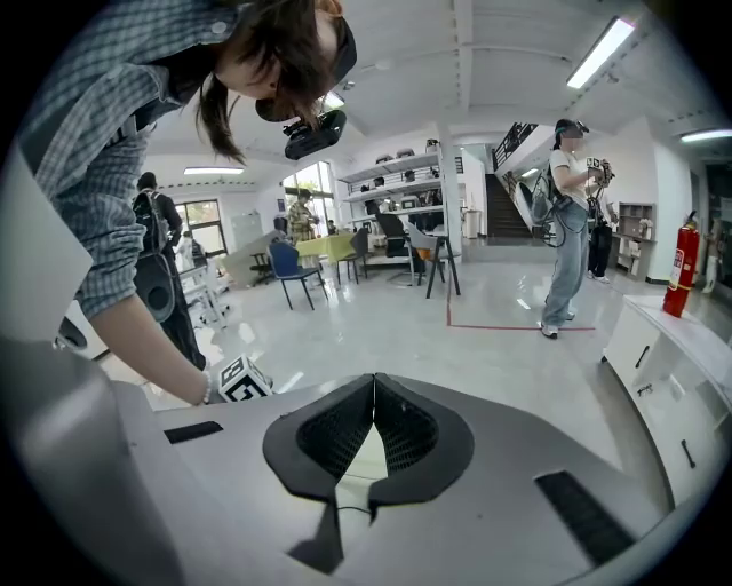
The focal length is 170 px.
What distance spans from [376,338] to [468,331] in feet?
2.27

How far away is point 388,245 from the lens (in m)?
2.28

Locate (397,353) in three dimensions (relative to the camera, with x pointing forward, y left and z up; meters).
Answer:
(1.096, -0.164, -0.402)

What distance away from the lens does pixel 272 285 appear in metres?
3.50

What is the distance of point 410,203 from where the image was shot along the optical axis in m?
2.72

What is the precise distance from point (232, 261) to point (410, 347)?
458.4 centimetres

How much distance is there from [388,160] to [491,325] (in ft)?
9.84

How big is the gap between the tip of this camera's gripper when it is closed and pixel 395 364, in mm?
988

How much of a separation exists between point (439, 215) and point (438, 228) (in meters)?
0.28

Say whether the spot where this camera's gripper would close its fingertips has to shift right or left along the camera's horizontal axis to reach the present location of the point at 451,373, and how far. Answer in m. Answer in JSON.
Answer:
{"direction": "right", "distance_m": 0.443}

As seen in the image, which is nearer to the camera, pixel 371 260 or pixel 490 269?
pixel 490 269

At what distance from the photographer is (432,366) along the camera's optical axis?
0.94m

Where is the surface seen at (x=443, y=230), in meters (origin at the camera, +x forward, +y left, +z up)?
(2.995, -1.317, 1.147)

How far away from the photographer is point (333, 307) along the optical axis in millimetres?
1956

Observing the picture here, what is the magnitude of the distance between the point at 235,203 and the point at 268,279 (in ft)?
8.51

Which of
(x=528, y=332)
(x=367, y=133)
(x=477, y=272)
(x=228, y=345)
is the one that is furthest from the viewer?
(x=367, y=133)

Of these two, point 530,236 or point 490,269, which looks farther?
point 530,236

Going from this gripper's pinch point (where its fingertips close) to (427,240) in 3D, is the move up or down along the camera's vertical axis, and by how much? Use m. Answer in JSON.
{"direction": "up", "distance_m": 0.554}

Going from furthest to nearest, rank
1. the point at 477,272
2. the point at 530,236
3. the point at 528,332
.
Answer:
1. the point at 530,236
2. the point at 477,272
3. the point at 528,332

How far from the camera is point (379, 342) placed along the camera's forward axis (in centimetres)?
123.5

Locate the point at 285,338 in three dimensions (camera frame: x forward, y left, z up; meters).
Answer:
(1.451, 0.795, -0.421)

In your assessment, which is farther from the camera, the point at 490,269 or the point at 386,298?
the point at 490,269

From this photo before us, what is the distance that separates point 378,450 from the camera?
554 mm

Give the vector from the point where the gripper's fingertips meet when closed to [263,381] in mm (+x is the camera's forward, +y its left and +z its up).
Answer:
(141, 179, -100)

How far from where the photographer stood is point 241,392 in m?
0.21

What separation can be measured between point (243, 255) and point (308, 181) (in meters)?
3.27

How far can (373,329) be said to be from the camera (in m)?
1.42
